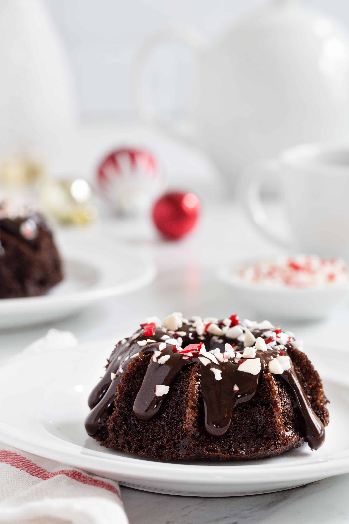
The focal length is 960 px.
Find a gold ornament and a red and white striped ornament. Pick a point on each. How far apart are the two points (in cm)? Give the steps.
Gold ornament: pixel (68, 200), depth ≈ 81.7 cm
Red and white striped ornament: pixel (130, 179), depth ≈ 86.0 cm
Offset across the image ≈ 5.5 cm
Depth offset = 86.0 - 81.7 = 4.3 cm
Total distance = sqrt(offset across the image^2 + depth offset^2) = sqrt(5.5^2 + 4.3^2) = 7.0 cm
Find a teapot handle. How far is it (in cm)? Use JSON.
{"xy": [137, 75], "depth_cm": 85.6}
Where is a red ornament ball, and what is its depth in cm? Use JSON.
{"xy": [176, 214], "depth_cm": 77.6}
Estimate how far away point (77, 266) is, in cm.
69.7
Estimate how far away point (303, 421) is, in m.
0.470
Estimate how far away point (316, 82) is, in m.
0.793
